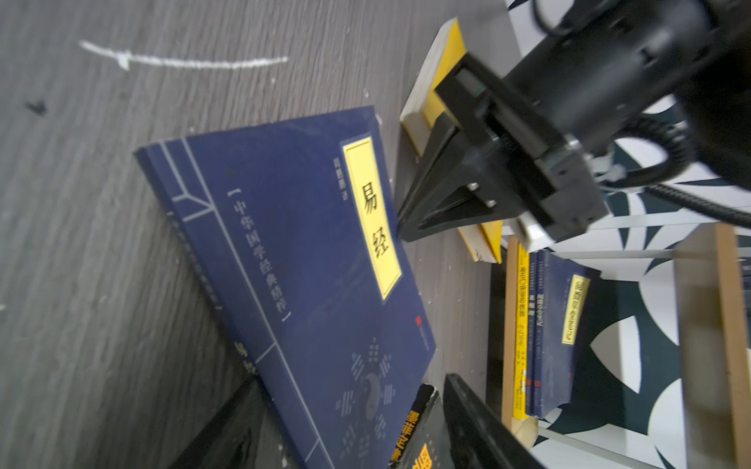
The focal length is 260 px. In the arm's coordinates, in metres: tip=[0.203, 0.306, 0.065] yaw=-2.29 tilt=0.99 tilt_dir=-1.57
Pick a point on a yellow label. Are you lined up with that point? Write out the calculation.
Yellow label: at (372, 217)
Going straight down, the gripper lands at: (297, 365)
Gap right in the picture ~ 0.054 m
Gap up in the picture ~ 0.069 m
Picture right, in the arm's axes = (cos(yaw), sin(yaw)) = (cos(-2.29), sin(-2.29)) = (-0.659, -0.752)
Picture up, in the arm's axes = (-sin(yaw), cos(yaw)) = (0.752, -0.659)
Move = gap right * picture right + gap up * picture up = 0.054 * (-0.659, -0.752) + 0.069 * (0.752, -0.659) = (0.016, -0.086) m
Goal = tip + move = (0.203, 0.306) + (0.016, -0.086) = (0.219, 0.220) m
Distance to move = sqrt(0.016**2 + (-0.086)**2) = 0.087 m
Lined up (within 0.02 m)? 0.087 >= 0.02, so no
